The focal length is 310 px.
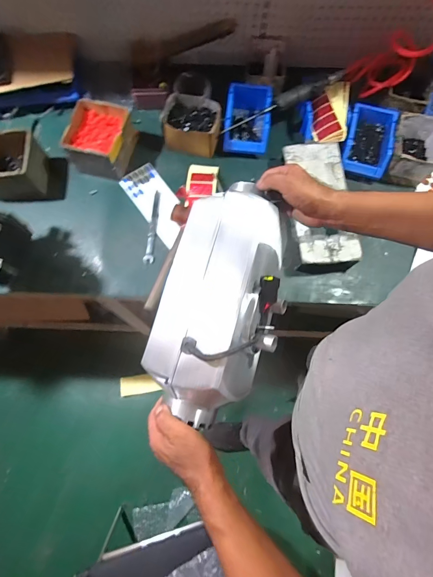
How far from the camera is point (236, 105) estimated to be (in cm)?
90.6

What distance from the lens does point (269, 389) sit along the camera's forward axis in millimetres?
1377

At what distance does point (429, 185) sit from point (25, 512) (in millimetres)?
1871

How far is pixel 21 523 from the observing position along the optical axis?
1266mm

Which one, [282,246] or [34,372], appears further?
[34,372]

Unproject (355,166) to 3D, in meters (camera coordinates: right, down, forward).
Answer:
(0.374, -0.328, 0.839)

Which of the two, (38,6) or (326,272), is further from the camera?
(38,6)

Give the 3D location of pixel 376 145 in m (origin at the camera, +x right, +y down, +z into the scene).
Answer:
(0.451, -0.402, 0.878)

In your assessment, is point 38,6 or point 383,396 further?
point 38,6

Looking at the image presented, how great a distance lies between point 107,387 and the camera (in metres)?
1.440

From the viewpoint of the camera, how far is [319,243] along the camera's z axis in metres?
0.737

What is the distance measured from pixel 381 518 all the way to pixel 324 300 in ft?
1.978

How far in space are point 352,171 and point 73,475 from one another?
1.591 metres

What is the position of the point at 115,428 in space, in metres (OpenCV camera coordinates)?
(-0.469, 0.647, 1.441)

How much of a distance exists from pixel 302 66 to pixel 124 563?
1544mm

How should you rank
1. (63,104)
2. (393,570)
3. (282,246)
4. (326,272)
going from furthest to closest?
(63,104), (326,272), (282,246), (393,570)

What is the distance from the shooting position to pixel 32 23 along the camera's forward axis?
102.4cm

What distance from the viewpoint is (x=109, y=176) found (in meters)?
0.857

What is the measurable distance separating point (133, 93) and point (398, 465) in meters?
1.028

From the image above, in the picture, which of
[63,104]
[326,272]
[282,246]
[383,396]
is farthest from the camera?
[63,104]

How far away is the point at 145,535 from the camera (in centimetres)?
119.9

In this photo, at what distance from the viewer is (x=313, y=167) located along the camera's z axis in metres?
0.804

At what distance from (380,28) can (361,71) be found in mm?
162
